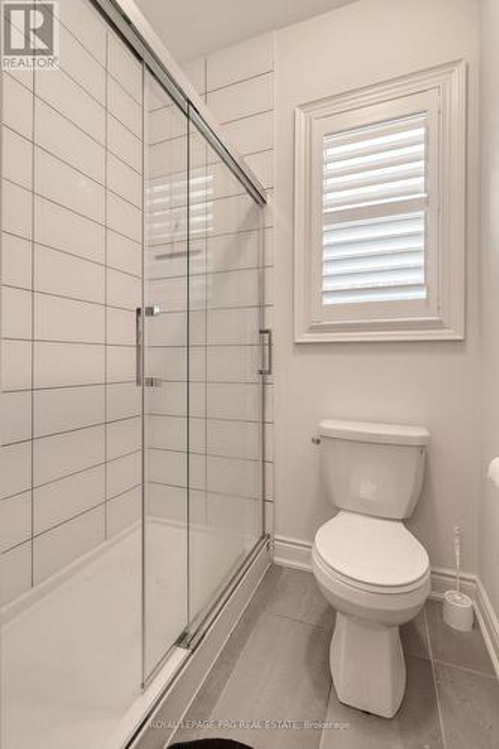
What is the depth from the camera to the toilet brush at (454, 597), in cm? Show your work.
Edge pixels: (455, 527), (462, 633)
Actual span across the line of sight ≈ 39.4 cm
Apparent span = √((462 − 455)² + (633 − 527)²) = 106 px
Focal length ≈ 370 px
Distance from the camera = focal length × actual span / apparent span = 370 × 39.4 / 106 = 137.5 cm
